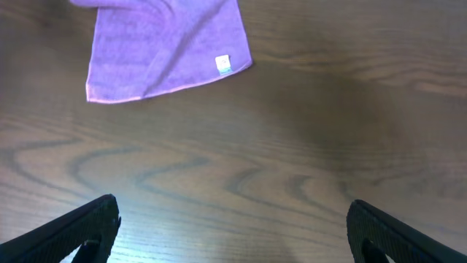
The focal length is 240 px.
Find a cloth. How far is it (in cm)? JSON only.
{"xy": [163, 39], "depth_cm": 40.2}
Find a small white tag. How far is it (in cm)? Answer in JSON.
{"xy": [222, 61], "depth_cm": 39.9}
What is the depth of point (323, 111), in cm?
39.1
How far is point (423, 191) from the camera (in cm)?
36.9
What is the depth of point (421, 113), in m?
0.401
